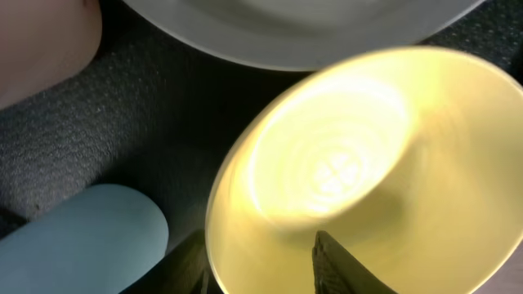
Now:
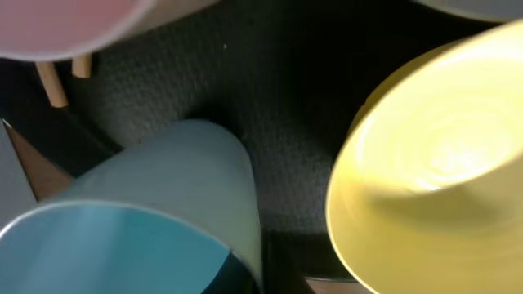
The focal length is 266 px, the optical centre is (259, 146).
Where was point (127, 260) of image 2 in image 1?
out of view
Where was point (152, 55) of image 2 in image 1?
[30, 121]
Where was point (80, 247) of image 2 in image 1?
out of view
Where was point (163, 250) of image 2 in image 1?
out of view
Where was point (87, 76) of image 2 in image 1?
out of view
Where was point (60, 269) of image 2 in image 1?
out of view
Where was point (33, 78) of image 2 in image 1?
out of view
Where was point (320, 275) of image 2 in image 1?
out of view
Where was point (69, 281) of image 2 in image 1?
out of view
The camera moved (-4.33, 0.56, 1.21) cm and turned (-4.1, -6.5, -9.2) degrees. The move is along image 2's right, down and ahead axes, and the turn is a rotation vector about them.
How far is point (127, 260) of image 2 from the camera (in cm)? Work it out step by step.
In image 1: out of view, so can't triangulate
Depth ≈ 11.4 cm
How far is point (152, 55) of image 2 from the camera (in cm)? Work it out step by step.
In image 1: (30, 121)
Lens distortion: small
Without the rotation = (30, 121) rotated by (4.1, 6.5, 9.2) degrees = (83, 73)
Parallax in x = 83 − 152 = -69 px
Pixels from centre = 83 − 259 = -176 px
Depth = (focal length × move right − pixels from centre × move ahead) / parallax = (266 × (-4.33) − (-176) × 1.21) / (-69) = (-1151.78 − (-212.96)) / (-69) = -938.82 / (-69) = 13.6 cm
